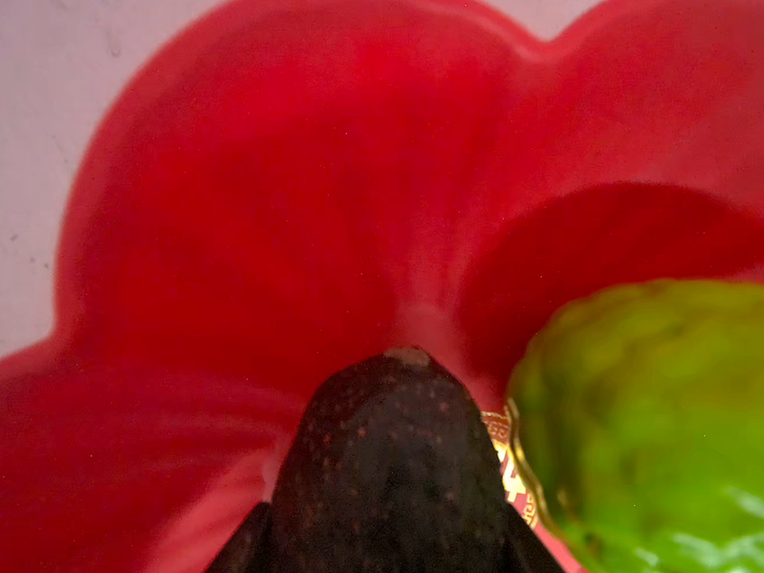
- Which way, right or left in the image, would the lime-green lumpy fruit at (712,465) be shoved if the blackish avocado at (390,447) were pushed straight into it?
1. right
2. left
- 1
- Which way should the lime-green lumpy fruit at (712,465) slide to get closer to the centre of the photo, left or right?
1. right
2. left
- 2
